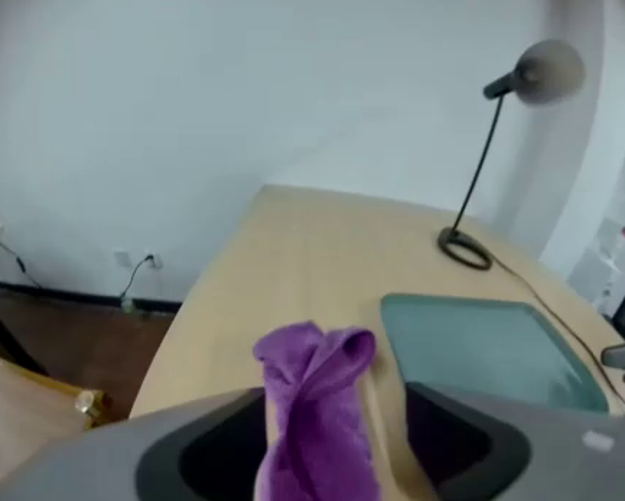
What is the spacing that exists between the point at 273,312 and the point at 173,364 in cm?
12.0

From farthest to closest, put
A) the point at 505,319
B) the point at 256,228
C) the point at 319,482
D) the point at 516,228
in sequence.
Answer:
the point at 516,228, the point at 256,228, the point at 505,319, the point at 319,482

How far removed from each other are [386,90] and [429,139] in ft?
0.782

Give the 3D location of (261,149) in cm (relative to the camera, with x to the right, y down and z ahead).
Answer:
(-17.4, -35.1, 72.0)

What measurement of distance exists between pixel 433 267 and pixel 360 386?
30.7cm

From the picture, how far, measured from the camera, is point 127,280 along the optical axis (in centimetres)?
86.4

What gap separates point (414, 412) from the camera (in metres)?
0.082

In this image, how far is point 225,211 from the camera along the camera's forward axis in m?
0.795

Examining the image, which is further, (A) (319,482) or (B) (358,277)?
(B) (358,277)

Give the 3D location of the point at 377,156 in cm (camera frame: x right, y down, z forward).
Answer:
(23.0, -34.4, 74.7)

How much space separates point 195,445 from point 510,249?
0.866 metres

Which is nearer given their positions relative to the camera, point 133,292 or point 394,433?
point 394,433

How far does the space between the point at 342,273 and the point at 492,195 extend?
97.6cm

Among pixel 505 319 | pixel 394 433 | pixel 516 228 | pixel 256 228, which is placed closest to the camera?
pixel 394 433

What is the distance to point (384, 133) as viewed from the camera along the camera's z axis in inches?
28.17

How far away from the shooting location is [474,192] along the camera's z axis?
0.815 metres

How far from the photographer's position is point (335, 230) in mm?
482

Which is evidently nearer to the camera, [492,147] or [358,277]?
[358,277]

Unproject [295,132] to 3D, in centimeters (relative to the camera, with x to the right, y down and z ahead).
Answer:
(-6.0, -40.4, 70.4)

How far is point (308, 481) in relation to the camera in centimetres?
10.4

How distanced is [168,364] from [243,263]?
18.7cm

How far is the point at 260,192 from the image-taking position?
69.5 cm

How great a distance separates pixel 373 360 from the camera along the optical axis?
19.5 cm
